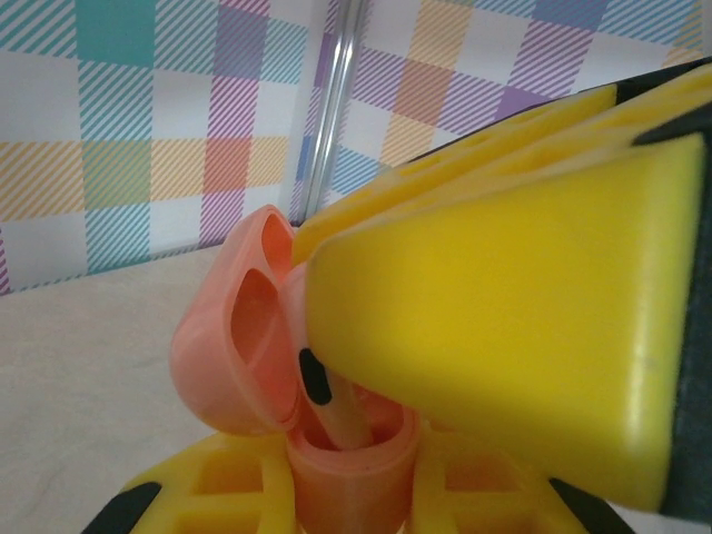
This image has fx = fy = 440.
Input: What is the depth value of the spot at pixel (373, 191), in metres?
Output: The camera is 0.07 m from the spot at pixel (373, 191).
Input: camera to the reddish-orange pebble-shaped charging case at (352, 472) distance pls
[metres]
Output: The reddish-orange pebble-shaped charging case at (352, 472) sits about 0.06 m away.
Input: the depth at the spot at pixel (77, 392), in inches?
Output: 16 in or so.
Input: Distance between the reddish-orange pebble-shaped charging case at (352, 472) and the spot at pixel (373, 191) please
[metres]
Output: I'd say 0.04 m.
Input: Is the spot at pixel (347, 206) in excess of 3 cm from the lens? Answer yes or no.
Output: Yes
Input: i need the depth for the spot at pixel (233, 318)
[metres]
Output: I'd estimate 0.07 m.
